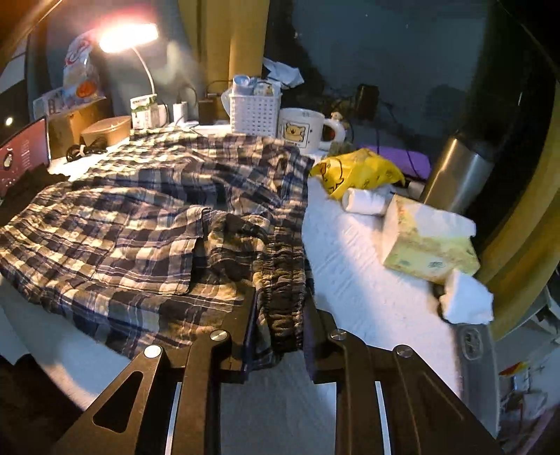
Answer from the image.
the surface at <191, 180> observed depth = 21.1cm
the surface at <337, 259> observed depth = 22.8cm
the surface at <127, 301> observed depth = 11.9cm
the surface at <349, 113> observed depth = 45.4cm
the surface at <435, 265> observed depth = 18.7cm
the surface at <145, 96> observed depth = 37.4cm
